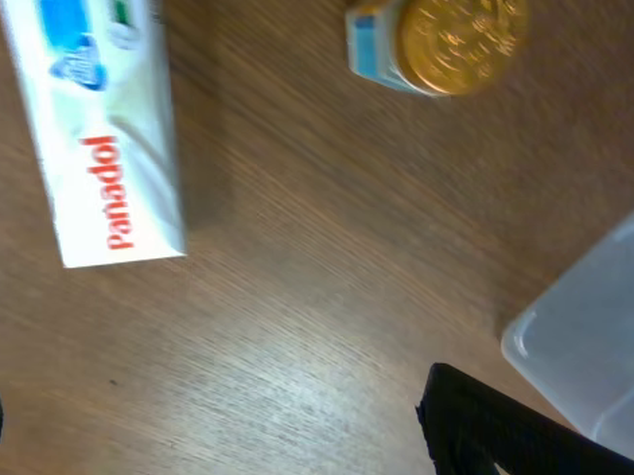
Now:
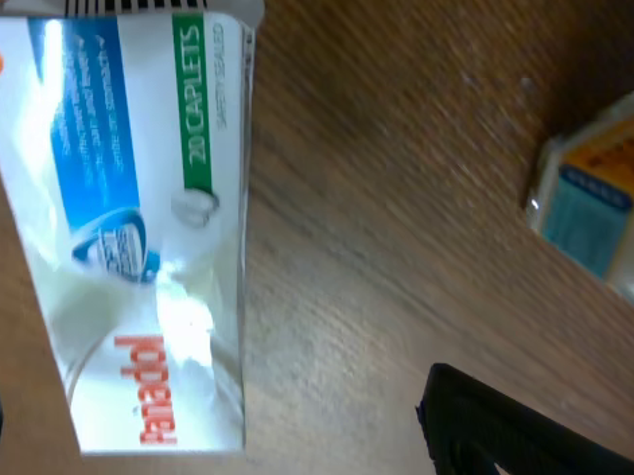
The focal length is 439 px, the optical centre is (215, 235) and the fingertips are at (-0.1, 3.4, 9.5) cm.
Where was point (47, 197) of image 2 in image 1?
[35, 28]
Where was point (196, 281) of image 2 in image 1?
[130, 90]
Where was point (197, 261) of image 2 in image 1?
[128, 75]
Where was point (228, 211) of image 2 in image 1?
[143, 39]
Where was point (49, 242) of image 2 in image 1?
[37, 63]
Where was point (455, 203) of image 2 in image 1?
[305, 62]
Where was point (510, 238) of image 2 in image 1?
[348, 87]
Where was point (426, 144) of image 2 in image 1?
[275, 21]
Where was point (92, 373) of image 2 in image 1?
[67, 171]
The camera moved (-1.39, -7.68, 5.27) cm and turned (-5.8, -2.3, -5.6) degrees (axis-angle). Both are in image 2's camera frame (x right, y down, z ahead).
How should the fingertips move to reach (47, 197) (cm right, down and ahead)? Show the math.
Match in image 1: (35, 28)
Lens distortion: small
With the camera's turn undone = (35, 28) rotated by (5.8, 2.3, 5.6) degrees = (70, -42)
Shift in y = -42 - 197 = -239 px
Pixels from centre = -42 - 235 = -277 px
Depth = (focal length * move down - pixels from centre * move ahead) / shift = (439 * (-7.68) - (-277) * 5.27) / (-239) = (-3371.52 - (-1459.79)) / (-239) = -1911.73 / (-239) = 8.0 cm
Right of the camera = (x - centre x) * depth / focal length = (47 - 215) * 8.0 / 439 = -3.1 cm
Down from the camera = (y - centre y) * depth / focal length = (197 - 235) * 8.0 / 439 = -0.7 cm
From the fingertips = (right, down, depth) - fingertips = (-3.1, -0.7, 8.0) - (-0.1, 3.4, 9.5) = (-3.0, -4.1, -1.5) cm
Between the fingers? no
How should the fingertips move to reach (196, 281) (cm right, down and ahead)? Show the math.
Match in image 1: (130, 90)
Lens distortion: small
With the camera's turn undone = (130, 90) rotated by (5.8, 2.3, 5.6) degrees = (162, 33)
Shift in y = 33 - 281 = -248 px
Pixels from centre = 33 - 235 = -202 px
Depth = (focal length * move down - pixels from centre * move ahead) / shift = (439 * (-7.68) - (-202) * 5.27) / (-248) = (-3371.52 - (-1064.54)) / (-248) = -2306.98 / (-248) = 9.3 cm
Right of the camera = (x - centre x) * depth / focal length = (196 - 215) * 9.3 / 439 = -0.4 cm
Down from the camera = (y - centre y) * depth / focal length = (281 - 235) * 9.3 / 439 = 1.0 cm
From the fingertips = (right, down, depth) - fingertips = (-0.4, 1.0, 9.3) - (-0.1, 3.4, 9.5) = (-0.3, -2.4, -0.2) cm
Between the fingers? no
